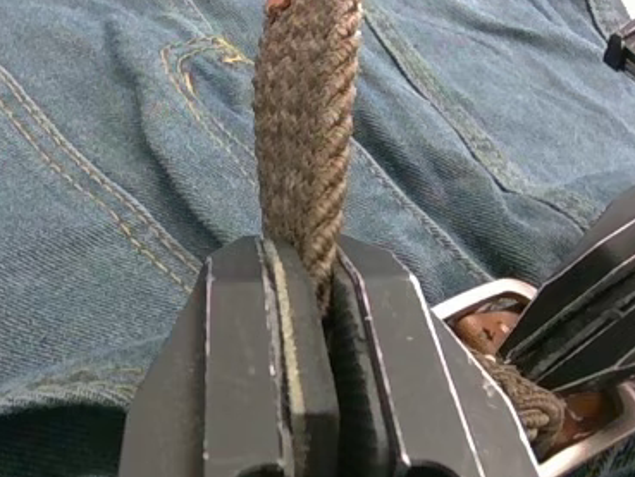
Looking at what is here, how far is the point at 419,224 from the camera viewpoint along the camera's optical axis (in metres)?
0.21

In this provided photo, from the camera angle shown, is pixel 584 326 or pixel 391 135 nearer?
pixel 584 326

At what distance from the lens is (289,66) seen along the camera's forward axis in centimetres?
9.0

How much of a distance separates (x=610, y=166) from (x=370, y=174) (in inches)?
4.50

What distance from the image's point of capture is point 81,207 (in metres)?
0.17

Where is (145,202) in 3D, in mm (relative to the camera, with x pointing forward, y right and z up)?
(182, -47, 10)

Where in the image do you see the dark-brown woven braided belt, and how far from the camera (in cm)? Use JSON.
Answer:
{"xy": [308, 102], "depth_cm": 8.5}

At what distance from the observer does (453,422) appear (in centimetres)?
6.2

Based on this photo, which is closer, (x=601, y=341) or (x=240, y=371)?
(x=240, y=371)

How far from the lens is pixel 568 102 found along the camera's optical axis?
12.17 inches

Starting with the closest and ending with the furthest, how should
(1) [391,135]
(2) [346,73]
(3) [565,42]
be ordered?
1. (2) [346,73]
2. (1) [391,135]
3. (3) [565,42]

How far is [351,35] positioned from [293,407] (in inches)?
1.80

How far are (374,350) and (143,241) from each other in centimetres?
11.7

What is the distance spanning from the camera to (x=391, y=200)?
21.5 cm

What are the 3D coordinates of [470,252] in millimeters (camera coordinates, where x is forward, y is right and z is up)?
(210, 45, -4)

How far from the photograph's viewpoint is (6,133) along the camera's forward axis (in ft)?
0.60

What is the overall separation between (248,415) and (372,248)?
2.9cm

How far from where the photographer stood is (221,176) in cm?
19.1
